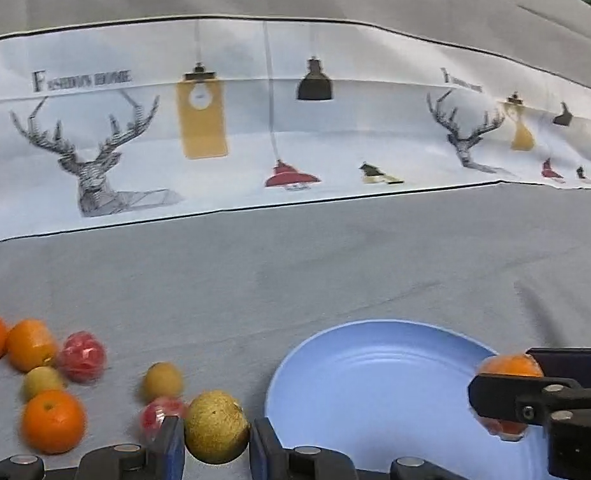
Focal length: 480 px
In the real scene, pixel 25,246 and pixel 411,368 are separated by 15.1 inches, point to point.
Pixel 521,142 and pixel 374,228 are 20.4 inches apart.
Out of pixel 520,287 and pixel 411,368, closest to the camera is pixel 411,368.
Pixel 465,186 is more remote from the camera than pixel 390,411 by 16.9 inches.
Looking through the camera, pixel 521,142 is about 33.9 inches away.
